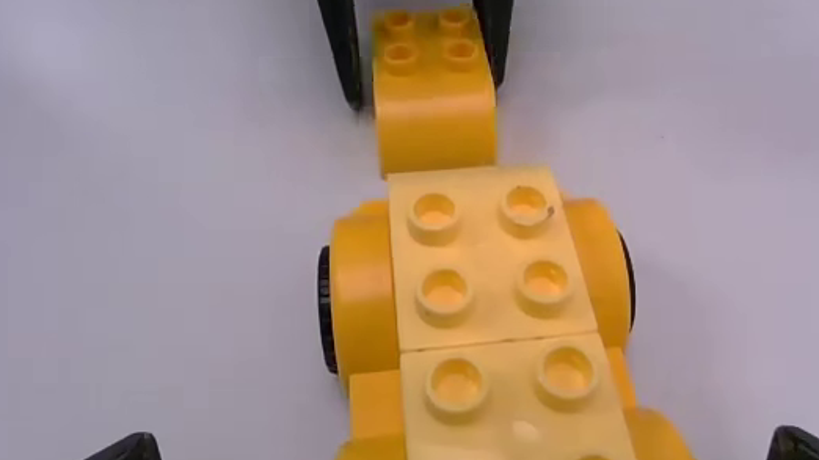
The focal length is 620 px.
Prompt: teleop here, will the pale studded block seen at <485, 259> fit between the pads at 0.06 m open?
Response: yes

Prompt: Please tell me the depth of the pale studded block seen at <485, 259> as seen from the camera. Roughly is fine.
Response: It's about 0.10 m away.

